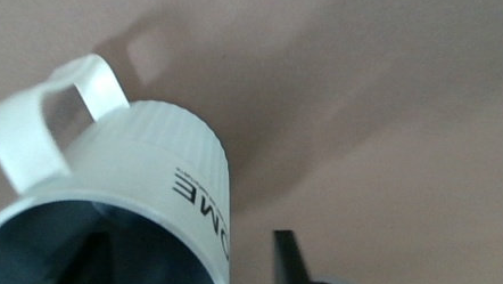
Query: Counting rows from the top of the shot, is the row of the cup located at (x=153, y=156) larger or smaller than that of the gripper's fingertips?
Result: smaller
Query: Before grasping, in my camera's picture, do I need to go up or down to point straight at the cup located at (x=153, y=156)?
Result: up
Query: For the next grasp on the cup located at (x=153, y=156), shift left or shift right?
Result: left
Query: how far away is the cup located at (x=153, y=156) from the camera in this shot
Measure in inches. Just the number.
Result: 5.8
